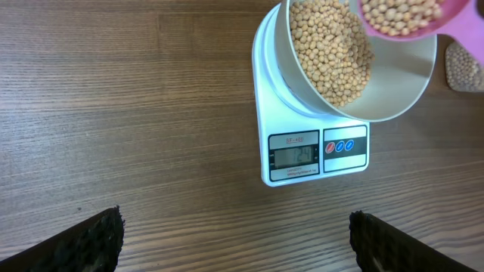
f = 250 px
| the pink scoop horizontal offset from tool tip | 15.0 cm to the right |
| end-effector offset to the white bowl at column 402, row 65 | 17.4 cm to the right, 2.6 cm up, 20.1 cm forward |
| fingertip distance (the white kitchen scale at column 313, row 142) | 21.7 cm |
